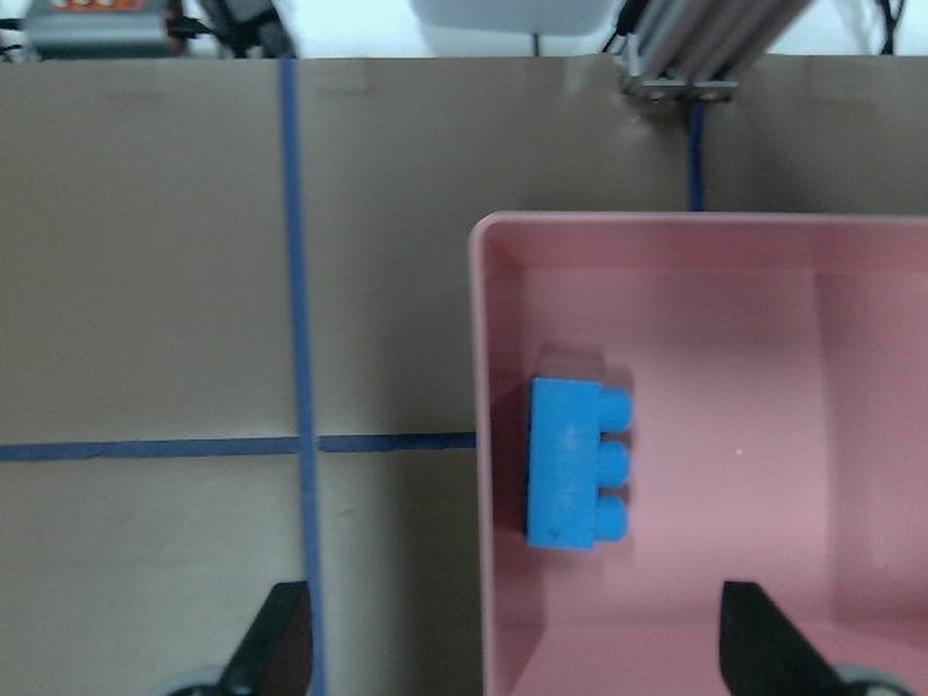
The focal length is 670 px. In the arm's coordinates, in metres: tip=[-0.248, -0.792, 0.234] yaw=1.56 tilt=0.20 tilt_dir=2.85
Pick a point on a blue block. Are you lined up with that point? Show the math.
Blue block: at (572, 463)
Going straight down, the gripper lands at: (480, 502)
Error right in the picture ≈ 0.055 m
Error up in the picture ≈ 0.012 m
Picture right, in the arm's axes = (cos(yaw), sin(yaw)) = (cos(1.56), sin(1.56)) = (0.011, 1.000)
Picture up, in the arm's axes = (-sin(yaw), cos(yaw)) = (-1.000, 0.011)
Move = error right · picture right + error up · picture up = 0.055 · (0.011, 1.000) + 0.012 · (-1.000, 0.011) = (-0.011, 0.055) m
New position = tip + move = (-0.248, -0.792) + (-0.011, 0.055) = (-0.259, -0.737) m
Length of the move = √((-0.011)² + 0.055²) = 0.056 m
Lined up (within 0.02 m)? 0.056 ≥ 0.02, so no
